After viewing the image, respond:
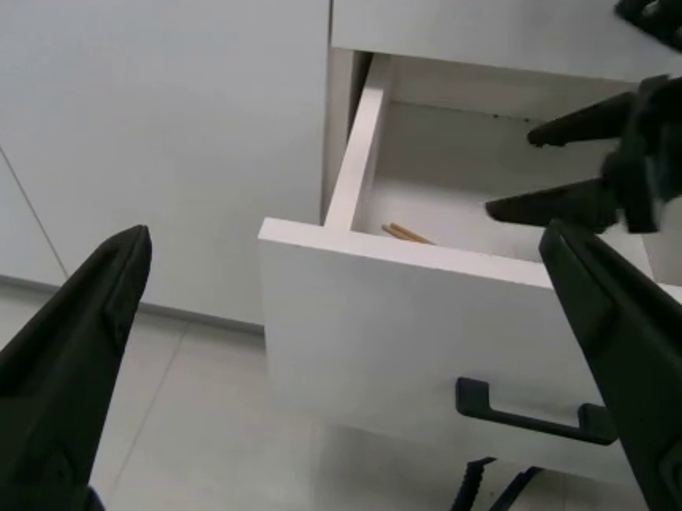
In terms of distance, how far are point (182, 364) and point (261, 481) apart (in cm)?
22.2

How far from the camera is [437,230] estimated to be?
0.540 m

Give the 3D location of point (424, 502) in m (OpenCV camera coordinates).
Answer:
(0.113, 0.340, 0.702)

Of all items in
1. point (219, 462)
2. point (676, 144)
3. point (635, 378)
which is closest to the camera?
point (635, 378)

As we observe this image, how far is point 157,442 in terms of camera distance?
0.725m

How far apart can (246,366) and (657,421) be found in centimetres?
75.8

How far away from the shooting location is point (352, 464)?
724mm

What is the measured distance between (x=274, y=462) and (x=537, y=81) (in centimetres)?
60.4

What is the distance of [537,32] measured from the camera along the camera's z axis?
39.7 centimetres

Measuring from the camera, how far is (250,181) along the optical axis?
0.536m

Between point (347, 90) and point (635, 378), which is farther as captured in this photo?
point (347, 90)

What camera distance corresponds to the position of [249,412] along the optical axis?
0.760 metres

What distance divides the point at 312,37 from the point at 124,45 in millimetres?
171

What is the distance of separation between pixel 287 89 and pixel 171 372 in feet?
1.700

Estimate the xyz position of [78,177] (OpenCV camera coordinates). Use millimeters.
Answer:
(-302, -88, 573)

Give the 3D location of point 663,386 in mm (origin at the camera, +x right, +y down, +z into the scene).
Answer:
(53, 22, 87)

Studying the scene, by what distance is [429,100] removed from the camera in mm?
667

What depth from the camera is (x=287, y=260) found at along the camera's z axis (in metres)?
0.266

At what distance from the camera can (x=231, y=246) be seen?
61.2cm

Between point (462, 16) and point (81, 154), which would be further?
point (81, 154)

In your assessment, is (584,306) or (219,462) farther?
(219,462)

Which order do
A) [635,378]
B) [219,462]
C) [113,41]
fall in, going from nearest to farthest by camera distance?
[635,378] → [113,41] → [219,462]

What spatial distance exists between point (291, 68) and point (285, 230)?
232 millimetres
